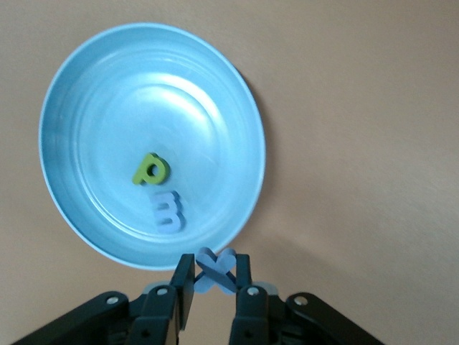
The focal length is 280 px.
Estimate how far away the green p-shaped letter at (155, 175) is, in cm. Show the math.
Physical span ≈ 2.4 cm
Opposite edges: (140, 166), (164, 180)
Span in the image = √((164 - 140)² + (180 - 166)²) = 28 px
Depth = focal length × physical span / span in the image = 280 × 2.4 / 28 = 24.0 cm
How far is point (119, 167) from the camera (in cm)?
25.7
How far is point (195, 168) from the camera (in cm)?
24.2
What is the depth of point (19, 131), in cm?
27.7
